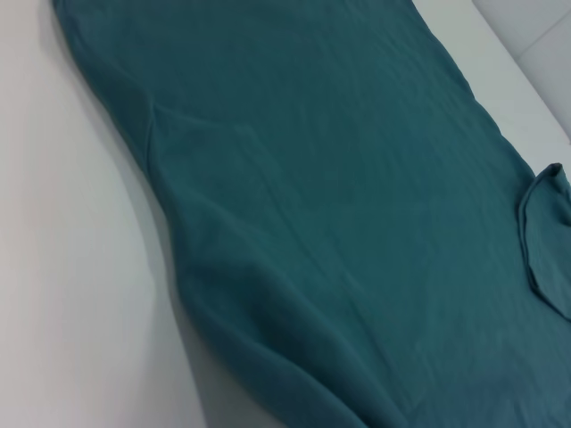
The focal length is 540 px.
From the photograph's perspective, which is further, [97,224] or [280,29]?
[280,29]

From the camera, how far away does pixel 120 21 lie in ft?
1.07

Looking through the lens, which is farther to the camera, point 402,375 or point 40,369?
point 402,375

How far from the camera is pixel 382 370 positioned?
0.29 m

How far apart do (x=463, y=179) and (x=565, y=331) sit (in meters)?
0.15

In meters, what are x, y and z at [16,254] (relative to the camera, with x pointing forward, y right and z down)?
(0.213, -0.102, 0.014)

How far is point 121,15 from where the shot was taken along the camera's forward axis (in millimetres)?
332

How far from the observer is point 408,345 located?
0.32 m

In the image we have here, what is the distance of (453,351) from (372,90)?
0.26m

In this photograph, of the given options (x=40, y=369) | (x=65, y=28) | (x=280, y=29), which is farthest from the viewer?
(x=280, y=29)

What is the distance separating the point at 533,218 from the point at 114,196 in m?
0.44

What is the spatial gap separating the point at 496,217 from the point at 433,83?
0.615ft

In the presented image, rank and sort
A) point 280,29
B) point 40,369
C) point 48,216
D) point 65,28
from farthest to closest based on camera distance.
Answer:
point 280,29 → point 65,28 → point 48,216 → point 40,369

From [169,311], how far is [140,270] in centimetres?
2.2

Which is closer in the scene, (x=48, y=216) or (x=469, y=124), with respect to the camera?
(x=48, y=216)

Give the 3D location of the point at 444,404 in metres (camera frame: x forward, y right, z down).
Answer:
(0.307, 0.092, 0.105)

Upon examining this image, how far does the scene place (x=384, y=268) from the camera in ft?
1.14

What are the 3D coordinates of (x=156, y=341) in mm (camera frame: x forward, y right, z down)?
(229, -52, 52)

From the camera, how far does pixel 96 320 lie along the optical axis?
0.714 feet

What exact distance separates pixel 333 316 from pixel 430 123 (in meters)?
0.31

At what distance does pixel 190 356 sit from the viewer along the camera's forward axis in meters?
0.24

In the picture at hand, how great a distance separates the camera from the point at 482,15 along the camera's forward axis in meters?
1.03

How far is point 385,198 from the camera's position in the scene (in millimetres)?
402
